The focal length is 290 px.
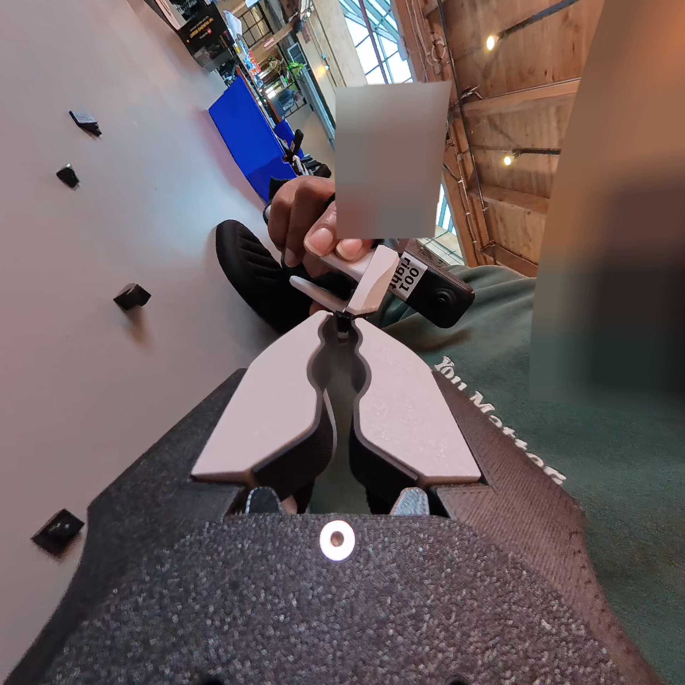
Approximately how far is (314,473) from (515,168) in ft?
16.968

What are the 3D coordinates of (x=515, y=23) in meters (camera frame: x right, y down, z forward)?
(1.766, -3.258, 2.930)

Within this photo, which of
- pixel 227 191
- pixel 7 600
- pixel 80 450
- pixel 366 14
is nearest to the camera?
pixel 7 600

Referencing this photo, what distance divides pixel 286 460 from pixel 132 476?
0.033 meters

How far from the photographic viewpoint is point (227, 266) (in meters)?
0.271

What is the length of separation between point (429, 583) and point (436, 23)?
5768 mm

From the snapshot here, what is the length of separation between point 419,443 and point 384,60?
688.2 cm

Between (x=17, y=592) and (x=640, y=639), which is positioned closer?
(x=17, y=592)

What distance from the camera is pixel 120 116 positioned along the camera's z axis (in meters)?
0.239

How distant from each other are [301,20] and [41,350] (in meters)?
7.385

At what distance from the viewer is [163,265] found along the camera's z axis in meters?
0.191

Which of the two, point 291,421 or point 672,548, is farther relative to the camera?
point 672,548

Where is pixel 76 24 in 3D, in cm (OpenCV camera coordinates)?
(-23.1, -27.6, 25.0)

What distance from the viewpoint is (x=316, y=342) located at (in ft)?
0.352

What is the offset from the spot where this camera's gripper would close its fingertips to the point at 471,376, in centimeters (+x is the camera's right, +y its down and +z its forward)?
(11.8, 4.0, 11.5)

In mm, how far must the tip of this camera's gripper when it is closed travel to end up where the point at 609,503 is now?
187

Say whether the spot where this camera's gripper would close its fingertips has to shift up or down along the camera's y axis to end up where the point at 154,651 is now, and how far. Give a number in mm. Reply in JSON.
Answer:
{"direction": "down", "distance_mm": 50}

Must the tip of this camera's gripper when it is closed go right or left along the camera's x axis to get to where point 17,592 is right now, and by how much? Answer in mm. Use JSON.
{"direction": "left", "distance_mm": 80}

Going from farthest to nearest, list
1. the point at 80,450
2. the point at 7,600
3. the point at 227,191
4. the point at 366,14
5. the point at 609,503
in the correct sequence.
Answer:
the point at 366,14, the point at 227,191, the point at 609,503, the point at 80,450, the point at 7,600

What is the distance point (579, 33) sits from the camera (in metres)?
2.475

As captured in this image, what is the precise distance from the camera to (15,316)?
0.100 meters

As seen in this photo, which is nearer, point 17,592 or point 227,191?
point 17,592

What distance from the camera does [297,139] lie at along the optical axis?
3.294ft

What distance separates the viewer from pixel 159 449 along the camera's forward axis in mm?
68

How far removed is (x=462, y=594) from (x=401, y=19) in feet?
18.941

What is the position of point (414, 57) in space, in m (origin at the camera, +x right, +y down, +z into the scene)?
(1.003, -3.991, 4.031)

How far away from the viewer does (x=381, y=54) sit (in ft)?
16.132
